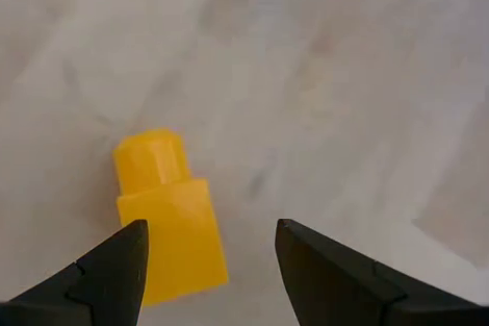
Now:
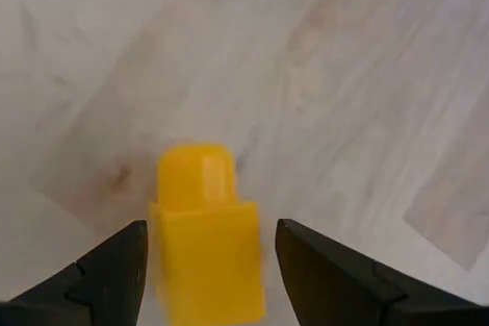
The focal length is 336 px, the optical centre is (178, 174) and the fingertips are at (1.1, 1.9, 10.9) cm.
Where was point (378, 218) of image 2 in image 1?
[388, 223]
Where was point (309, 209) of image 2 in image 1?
[323, 218]
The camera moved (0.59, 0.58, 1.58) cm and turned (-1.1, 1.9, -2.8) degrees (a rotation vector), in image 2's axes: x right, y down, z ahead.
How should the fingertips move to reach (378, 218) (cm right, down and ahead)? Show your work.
In image 1: (388, 223)
Lens distortion: small
Corrected for the turn = (388, 223) rotated by (1.1, -1.9, 2.8) degrees = (370, 225)
Disparity in x = 370 − 378 = -8 px, too small to triangulate
Depth ≈ 14.9 cm
Right of the camera = (x − centre x) × depth ÷ focal length = (378 − 178) × 14.9 ÷ 336 = 8.9 cm
Down from the camera = (y − centre y) × depth ÷ focal length = (218 − 174) × 14.9 ÷ 336 = 2.0 cm
From the fingertips = (right, down, depth) − fingertips = (8.9, 2.0, 14.9) − (1.1, 1.9, 10.9) = (7.8, 0.1, 4.0) cm
Would closing now pinch that exact spot? no
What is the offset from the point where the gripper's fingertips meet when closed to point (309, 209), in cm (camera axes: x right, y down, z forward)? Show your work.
In image 1: (323, 218)
Lens distortion: small
Corrected for the turn = (323, 218) rotated by (1.1, -1.9, 2.8) degrees = (308, 218)
Disparity in y = 218 − 209 = 9 px, too small to triangulate
Depth ≈ 14.1 cm
Right of the camera = (x − centre x) × depth ÷ focal length = (309 − 178) × 14.1 ÷ 336 = 5.5 cm
Down from the camera = (y − centre y) × depth ÷ focal length = (209 − 174) × 14.1 ÷ 336 = 1.5 cm
From the fingertips = (right, down, depth) − fingertips = (5.5, 1.5, 14.1) − (1.1, 1.9, 10.9) = (4.4, -0.4, 3.2) cm
Would closing now pinch that exact spot? no
